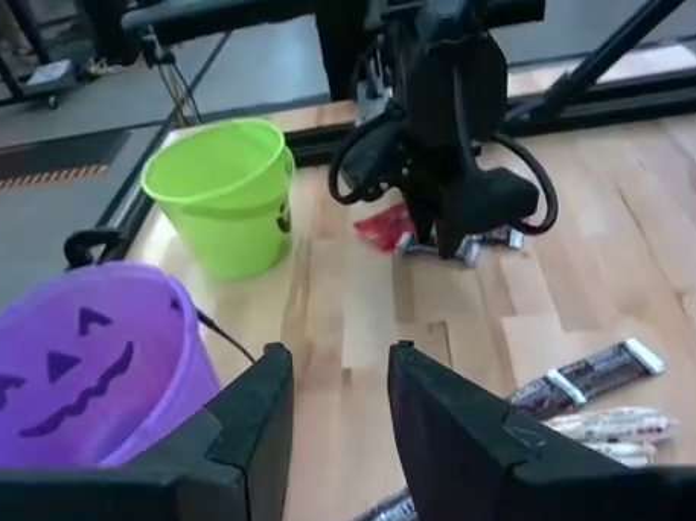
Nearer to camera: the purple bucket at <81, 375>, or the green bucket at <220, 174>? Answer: the purple bucket
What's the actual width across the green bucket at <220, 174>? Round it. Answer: around 13cm
